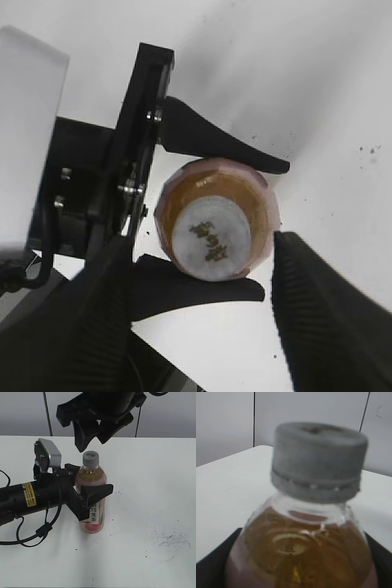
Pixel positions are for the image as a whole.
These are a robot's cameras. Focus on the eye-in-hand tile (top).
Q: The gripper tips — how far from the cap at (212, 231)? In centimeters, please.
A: Distance is 1.9 centimeters.
